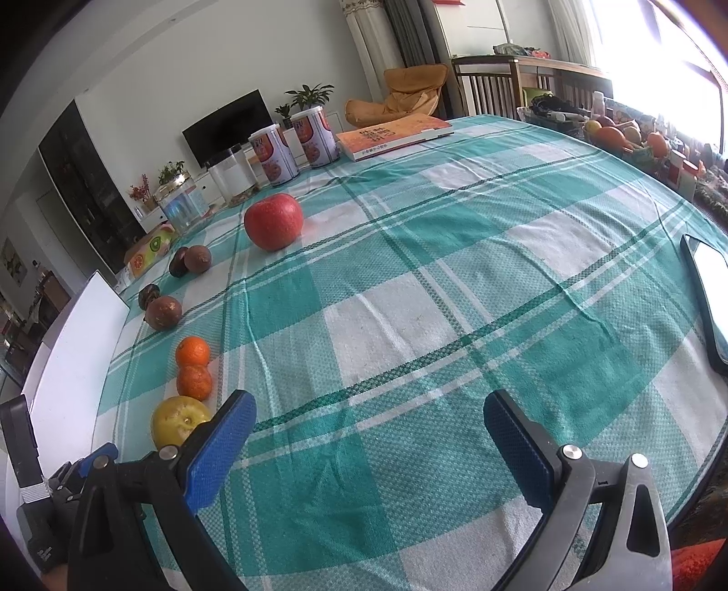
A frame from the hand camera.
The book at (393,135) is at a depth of 446 mm.
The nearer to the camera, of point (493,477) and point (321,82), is point (493,477).
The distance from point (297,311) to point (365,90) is 3008 mm.
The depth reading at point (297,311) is 226 mm.
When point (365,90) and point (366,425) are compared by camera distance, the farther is point (365,90).
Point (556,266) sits 180 mm from the camera.
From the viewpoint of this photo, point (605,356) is 124 mm away.
